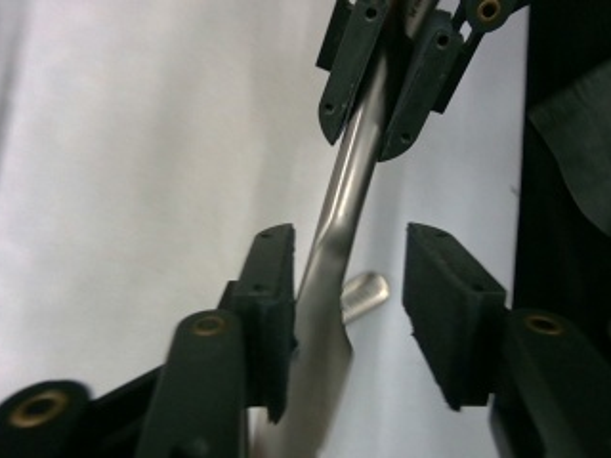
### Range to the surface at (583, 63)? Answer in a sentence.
The depth of the surface at (583, 63) is 0.208 m.

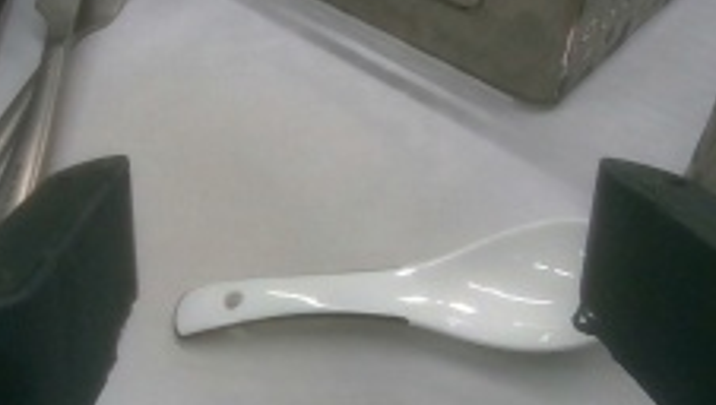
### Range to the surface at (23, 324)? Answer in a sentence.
The depth of the surface at (23, 324) is 0.066 m.

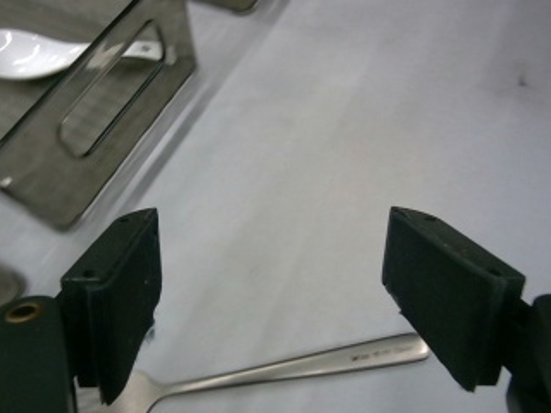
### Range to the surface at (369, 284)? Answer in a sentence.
The depth of the surface at (369, 284) is 0.198 m.

